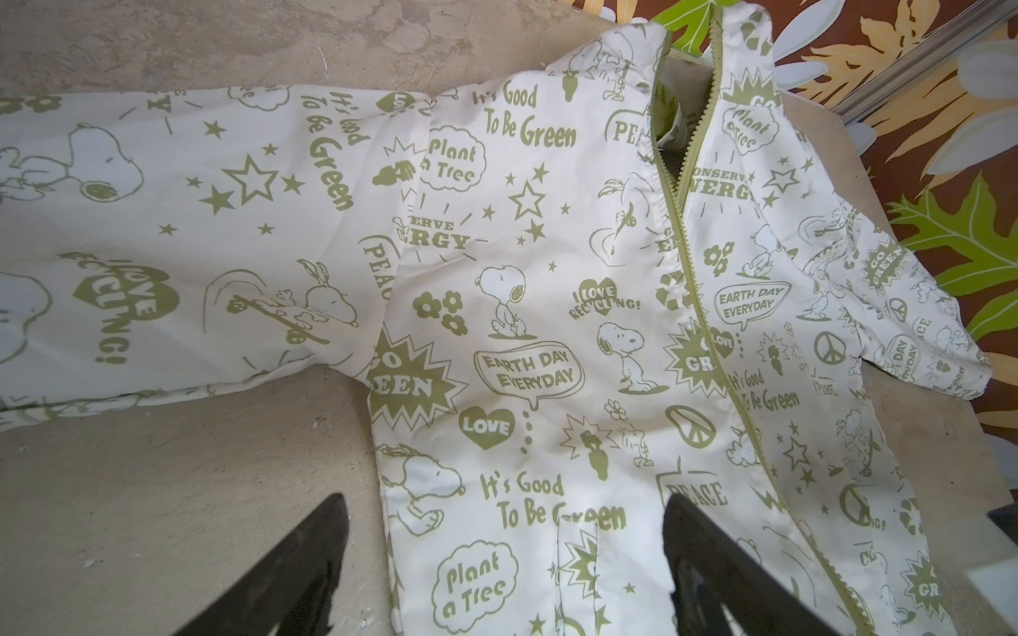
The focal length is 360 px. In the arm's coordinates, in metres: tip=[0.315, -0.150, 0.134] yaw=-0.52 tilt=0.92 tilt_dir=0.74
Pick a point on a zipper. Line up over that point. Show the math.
Zipper: pixel (673, 202)
Where the gripper would land: (431, 494)
Gap right in the picture ≈ 0.165 m
Gap up in the picture ≈ 0.191 m
Picture right, in the arm's axes = (cos(yaw), sin(yaw)) = (cos(-0.52), sin(-0.52)) = (0.868, -0.497)
Picture up, in the arm's axes = (-sin(yaw), cos(yaw)) = (0.497, 0.868)
Move = gap right × picture right + gap up × picture up = 0.165 × (0.868, -0.497) + 0.191 × (0.497, 0.868) = (0.238, 0.084) m
New position = tip + move = (0.315, -0.150) + (0.238, 0.084) = (0.553, -0.066) m
Distance to move = √(0.238² + 0.084²) = 0.252 m
Lined up already (within 0.02 m)? 0.252 ≥ 0.02, so no
